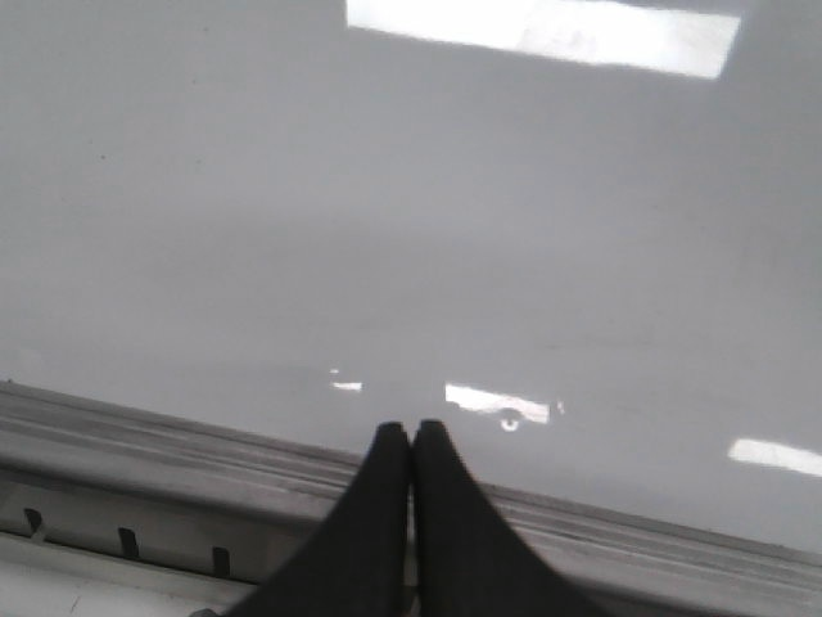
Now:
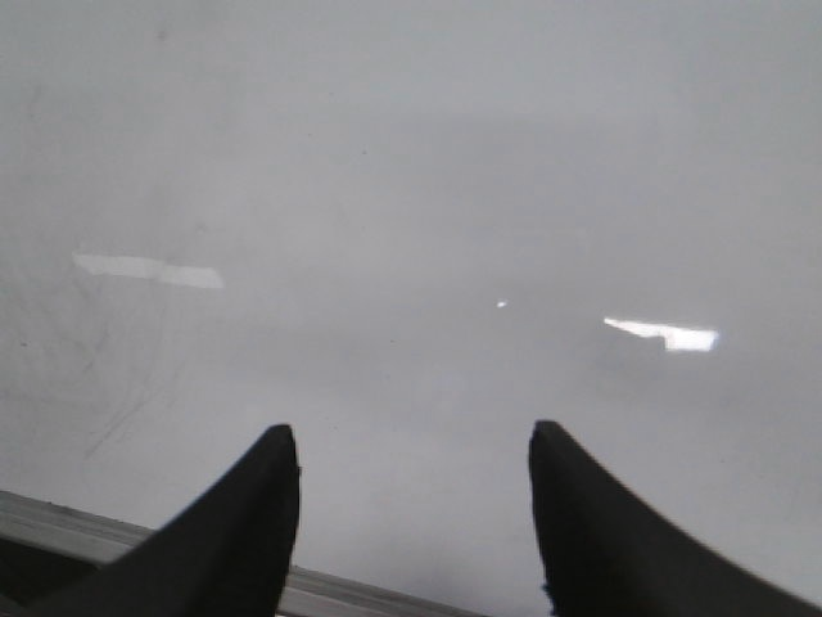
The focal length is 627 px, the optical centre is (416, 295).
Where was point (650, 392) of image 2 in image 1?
[556, 126]
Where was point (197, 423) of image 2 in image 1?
out of view
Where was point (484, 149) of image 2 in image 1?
out of view
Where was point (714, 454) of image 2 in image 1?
[634, 211]
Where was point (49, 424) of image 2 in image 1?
out of view
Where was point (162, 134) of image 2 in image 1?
out of view
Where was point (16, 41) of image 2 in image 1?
out of view
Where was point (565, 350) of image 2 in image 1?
[449, 64]
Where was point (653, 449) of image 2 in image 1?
[556, 204]
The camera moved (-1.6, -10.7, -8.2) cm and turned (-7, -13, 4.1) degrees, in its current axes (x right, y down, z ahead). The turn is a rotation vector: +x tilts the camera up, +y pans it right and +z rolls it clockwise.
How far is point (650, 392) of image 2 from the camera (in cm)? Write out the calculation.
Same point in image 1: (556, 126)
Lens distortion: small
With the camera's turn undone = (556, 126) rotated by (7, 13, -4.1) degrees = (709, 6)
Parallax in y = 6 − 392 = -386 px
Pixels from centre = 6 − 295 = -289 px
Depth = (focal length × move down − pixels from centre × move ahead) / parallax = (627 × (-10.7) − (-289) × (-8.2)) / (-386) = (-6708.9 − 2369.8) / (-386) = -9078.7 / (-386) = 23.5 cm
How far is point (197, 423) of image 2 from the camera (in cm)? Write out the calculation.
Same point in image 1: out of view, so can't triangulate
Depth by eye ≈ 27.8 cm
